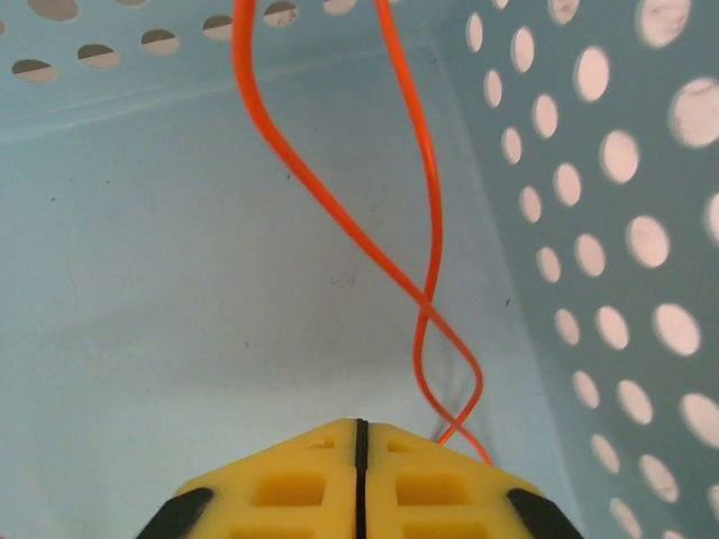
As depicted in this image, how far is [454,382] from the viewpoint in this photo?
0.385 ft

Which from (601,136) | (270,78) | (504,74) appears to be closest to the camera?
(601,136)

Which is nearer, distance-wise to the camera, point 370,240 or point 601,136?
point 601,136

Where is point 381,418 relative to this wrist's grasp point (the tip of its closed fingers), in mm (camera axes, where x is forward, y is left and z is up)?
(23, -5, -3)

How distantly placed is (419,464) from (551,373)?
0.06m

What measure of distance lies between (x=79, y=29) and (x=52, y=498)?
111 mm

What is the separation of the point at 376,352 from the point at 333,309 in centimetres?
1.6

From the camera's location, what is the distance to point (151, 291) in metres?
0.12

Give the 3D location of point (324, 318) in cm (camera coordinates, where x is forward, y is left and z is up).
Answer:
(11.7, 0.9, -1.2)

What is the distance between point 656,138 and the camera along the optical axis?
66 millimetres

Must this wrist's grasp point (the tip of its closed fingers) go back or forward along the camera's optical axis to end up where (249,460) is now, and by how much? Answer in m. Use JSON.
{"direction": "back", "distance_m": 0.021}

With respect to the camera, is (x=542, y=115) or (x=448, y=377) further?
(x=448, y=377)

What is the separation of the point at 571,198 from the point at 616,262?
16 mm

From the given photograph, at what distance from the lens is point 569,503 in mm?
116

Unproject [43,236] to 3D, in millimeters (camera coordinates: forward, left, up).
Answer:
(116, 83, 10)

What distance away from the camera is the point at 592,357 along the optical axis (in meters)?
0.10

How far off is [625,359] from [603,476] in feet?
0.12

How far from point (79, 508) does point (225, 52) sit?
12.0 cm

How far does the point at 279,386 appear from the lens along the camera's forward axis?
0.12m

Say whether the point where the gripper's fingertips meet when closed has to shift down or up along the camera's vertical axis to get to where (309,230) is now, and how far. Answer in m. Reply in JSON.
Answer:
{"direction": "up", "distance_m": 0.047}

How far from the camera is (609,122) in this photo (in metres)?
0.07

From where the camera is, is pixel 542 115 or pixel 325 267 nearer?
pixel 542 115

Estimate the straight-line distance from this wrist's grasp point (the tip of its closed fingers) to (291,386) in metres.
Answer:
0.03

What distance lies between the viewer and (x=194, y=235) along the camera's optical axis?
11.7 cm

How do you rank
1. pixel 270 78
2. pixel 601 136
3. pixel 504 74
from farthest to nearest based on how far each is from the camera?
pixel 270 78 → pixel 504 74 → pixel 601 136

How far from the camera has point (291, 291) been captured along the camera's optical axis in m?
0.12

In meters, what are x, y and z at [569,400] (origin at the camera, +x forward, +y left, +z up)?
(0.108, -0.051, -0.031)
